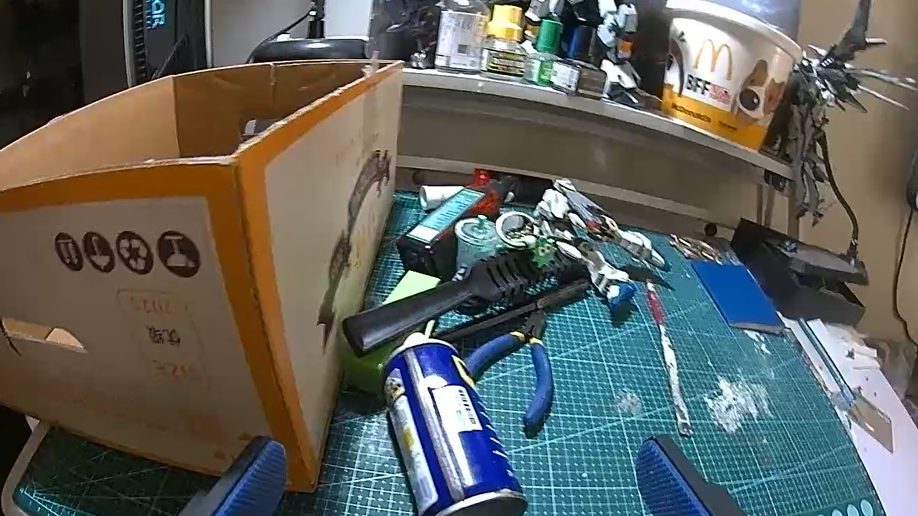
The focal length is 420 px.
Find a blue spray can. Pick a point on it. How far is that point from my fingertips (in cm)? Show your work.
Where the fingertips would meet: at (461, 430), depth ≈ 13.1 cm
Blue spray can: at (450, 430), depth ≈ 16.9 cm
Forward = object depth - fingertip depth = 16.9 - 13.1 = 3.8 cm
Right of the fingertips ≈ -0.4 cm
Down from the fingertips ≈ 1.0 cm
Total distance = sqrt(forward^2 + right^2 + down^2) = sqrt(3.8^2 + (-0.4)^2 + 1.0^2) = 3.9 cm
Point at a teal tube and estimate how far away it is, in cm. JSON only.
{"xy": [443, 218], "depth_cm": 32.1}
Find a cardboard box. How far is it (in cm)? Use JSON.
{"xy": [143, 287], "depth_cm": 10.2}
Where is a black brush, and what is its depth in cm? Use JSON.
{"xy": [464, 293], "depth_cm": 26.2}
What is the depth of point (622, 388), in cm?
26.2
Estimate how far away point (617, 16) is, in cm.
33.4
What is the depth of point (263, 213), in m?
0.10
